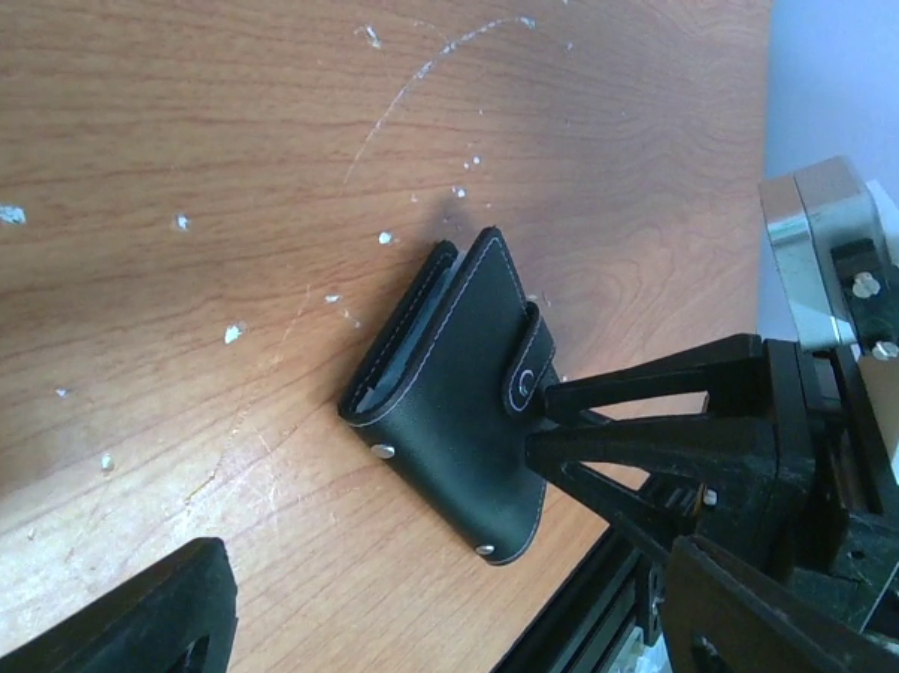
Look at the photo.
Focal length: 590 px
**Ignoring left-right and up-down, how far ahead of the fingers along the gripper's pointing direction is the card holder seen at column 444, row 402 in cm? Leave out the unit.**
8.1

